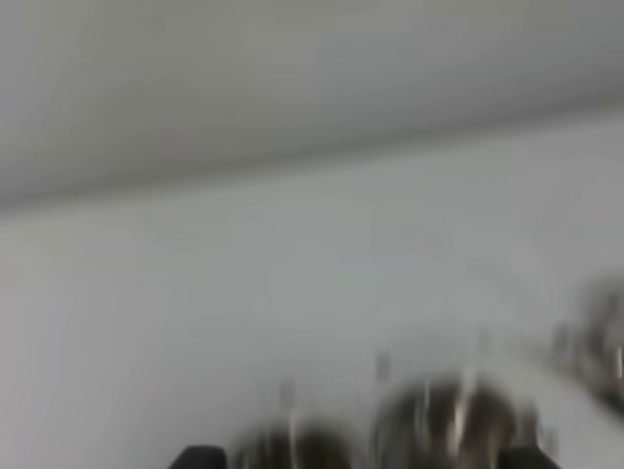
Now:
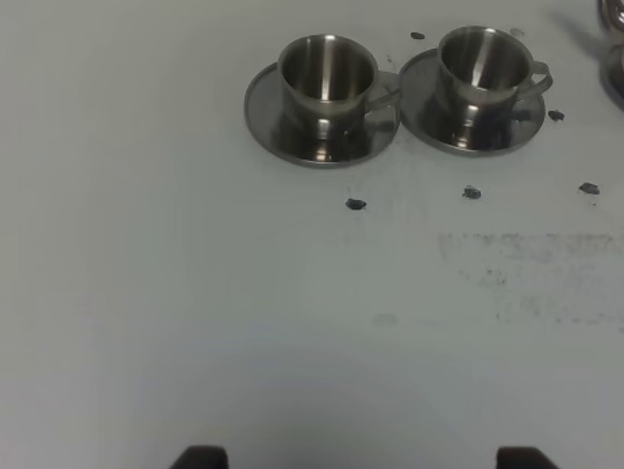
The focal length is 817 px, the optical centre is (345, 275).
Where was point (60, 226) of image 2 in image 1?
out of view
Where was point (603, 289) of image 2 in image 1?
out of view
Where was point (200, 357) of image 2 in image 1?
out of view
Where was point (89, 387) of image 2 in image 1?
out of view
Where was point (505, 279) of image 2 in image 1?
out of view
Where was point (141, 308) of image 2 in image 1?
out of view
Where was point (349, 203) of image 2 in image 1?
out of view
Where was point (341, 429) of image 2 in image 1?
out of view
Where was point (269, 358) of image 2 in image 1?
out of view
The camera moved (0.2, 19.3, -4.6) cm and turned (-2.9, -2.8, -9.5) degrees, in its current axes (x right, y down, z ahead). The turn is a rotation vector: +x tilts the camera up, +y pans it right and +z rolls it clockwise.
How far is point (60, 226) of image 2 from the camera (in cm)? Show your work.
Match in image 1: out of view, so can't triangulate
Depth ≈ 40.3 cm
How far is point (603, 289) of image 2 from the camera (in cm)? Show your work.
Match in image 1: out of view, so can't triangulate
Depth ≈ 40.7 cm
